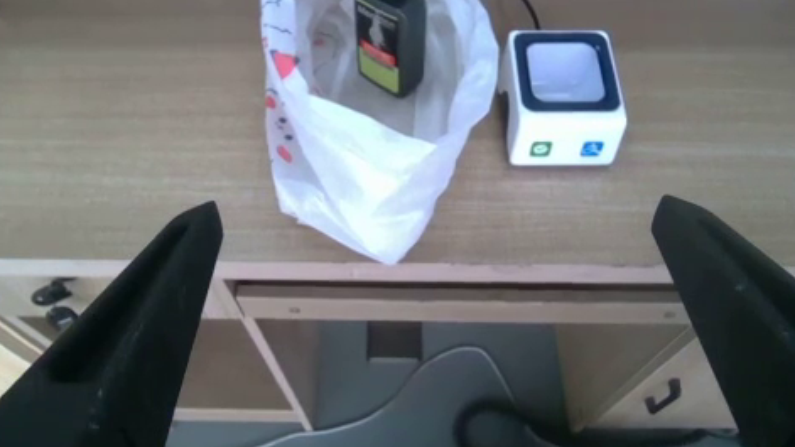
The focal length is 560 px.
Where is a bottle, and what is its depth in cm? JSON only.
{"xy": [389, 4], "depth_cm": 46.8}
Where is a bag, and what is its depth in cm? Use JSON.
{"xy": [367, 147], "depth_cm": 35.9}
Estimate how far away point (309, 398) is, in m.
1.016
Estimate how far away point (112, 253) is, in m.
0.451
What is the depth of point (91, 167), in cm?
49.9
